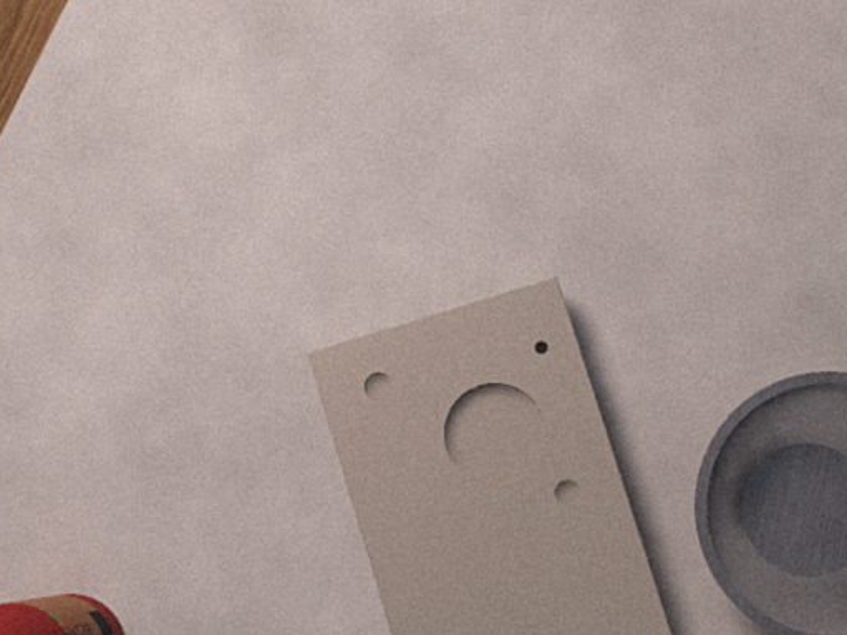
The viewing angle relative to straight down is 10 deg.
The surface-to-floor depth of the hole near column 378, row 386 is 0.3cm.
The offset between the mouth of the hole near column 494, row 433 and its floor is 0.5cm.
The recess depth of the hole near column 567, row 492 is 0.3cm.
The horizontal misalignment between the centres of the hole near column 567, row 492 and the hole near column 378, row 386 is 9.3cm.
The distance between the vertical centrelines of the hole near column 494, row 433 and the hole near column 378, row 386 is 5.4cm.
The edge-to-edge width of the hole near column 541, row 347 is 0.6cm.
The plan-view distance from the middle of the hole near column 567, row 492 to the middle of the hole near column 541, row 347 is 6.3cm.
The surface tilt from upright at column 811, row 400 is 27 deg.
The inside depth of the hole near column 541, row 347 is 0.8cm.
